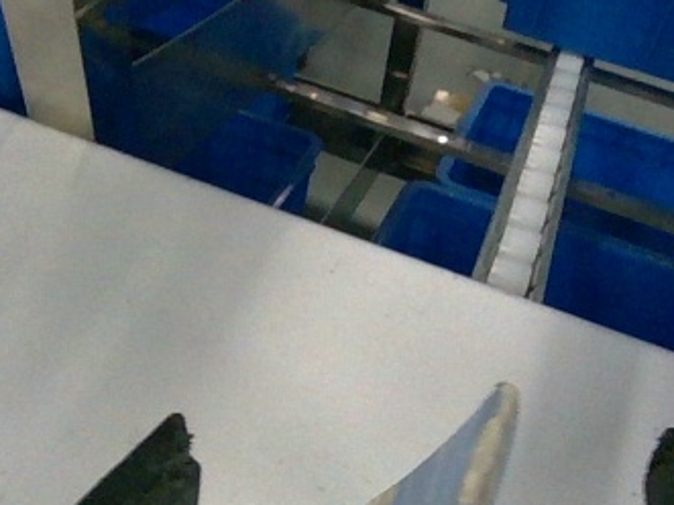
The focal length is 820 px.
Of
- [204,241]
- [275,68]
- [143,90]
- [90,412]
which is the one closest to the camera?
[90,412]

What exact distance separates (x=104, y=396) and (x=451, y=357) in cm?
13.3

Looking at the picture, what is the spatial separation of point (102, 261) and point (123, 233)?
1.7cm

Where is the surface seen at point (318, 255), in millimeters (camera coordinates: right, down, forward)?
(-8, 1, 355)

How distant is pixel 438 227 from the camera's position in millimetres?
928

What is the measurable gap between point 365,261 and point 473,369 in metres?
0.068

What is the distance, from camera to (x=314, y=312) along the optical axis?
33.4cm

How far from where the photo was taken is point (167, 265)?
341 mm

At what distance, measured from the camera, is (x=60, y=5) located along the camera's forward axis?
0.332 metres

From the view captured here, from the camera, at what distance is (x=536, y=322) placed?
1.122ft

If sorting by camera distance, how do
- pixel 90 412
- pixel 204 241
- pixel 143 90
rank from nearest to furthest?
pixel 90 412 < pixel 204 241 < pixel 143 90

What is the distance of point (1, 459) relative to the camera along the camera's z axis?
27.7cm

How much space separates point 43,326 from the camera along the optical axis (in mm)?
315

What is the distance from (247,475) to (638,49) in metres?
0.548

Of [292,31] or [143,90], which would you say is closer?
[143,90]

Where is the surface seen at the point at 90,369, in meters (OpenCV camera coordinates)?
(-0.092, 0.044, 0.305)

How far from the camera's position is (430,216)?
924 mm

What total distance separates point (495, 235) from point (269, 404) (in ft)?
0.736

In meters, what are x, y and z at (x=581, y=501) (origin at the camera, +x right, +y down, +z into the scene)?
(0.087, 0.089, 0.287)

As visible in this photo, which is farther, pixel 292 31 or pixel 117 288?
pixel 292 31

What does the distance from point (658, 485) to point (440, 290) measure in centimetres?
25.3

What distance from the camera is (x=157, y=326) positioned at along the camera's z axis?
32.1 centimetres

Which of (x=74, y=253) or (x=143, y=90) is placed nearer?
(x=74, y=253)
